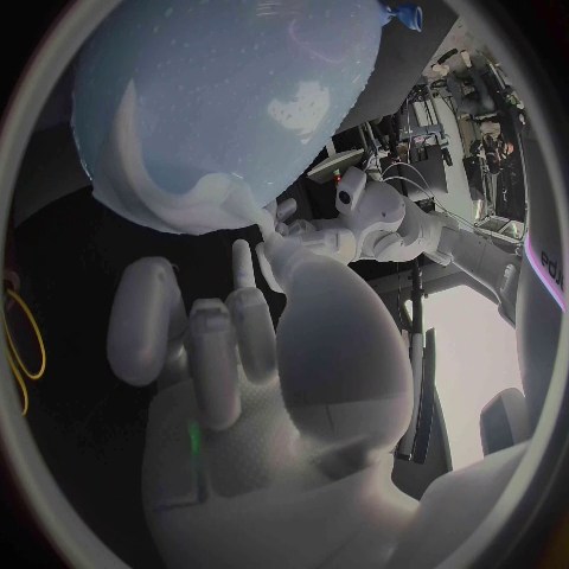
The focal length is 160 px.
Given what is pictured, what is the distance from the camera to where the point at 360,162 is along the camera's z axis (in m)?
1.384

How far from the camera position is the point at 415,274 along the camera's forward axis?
0.518 m

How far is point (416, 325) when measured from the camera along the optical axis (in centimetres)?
46.0

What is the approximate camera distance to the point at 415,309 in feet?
1.599
